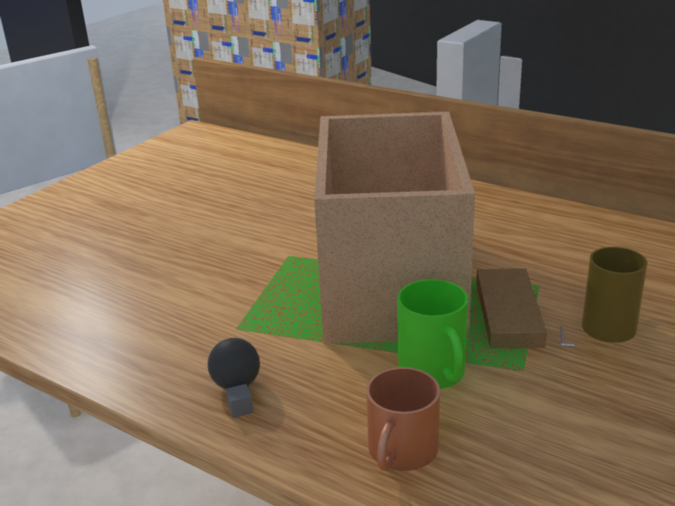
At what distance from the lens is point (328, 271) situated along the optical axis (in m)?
1.090

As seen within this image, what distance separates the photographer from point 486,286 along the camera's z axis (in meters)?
1.209

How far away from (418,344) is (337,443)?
15.6 cm

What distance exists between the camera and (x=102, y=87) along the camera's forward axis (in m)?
2.355

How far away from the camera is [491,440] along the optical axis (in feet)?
3.166

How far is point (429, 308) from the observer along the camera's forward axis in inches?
42.89

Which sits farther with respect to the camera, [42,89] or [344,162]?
[42,89]

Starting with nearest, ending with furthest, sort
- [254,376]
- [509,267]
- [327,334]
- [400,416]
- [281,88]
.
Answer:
[400,416] < [254,376] < [327,334] < [509,267] < [281,88]

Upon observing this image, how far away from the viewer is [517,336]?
110.9 cm

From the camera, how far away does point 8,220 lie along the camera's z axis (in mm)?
1528

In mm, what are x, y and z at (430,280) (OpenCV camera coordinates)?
(120, 36, 1069)

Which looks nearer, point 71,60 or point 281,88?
point 281,88

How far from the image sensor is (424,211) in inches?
41.17

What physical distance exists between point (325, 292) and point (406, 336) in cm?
13.6

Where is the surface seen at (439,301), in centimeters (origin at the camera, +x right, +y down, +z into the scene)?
(13.2, 6.4, 108.2)

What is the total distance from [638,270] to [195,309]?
625 mm

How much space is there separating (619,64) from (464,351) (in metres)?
2.906
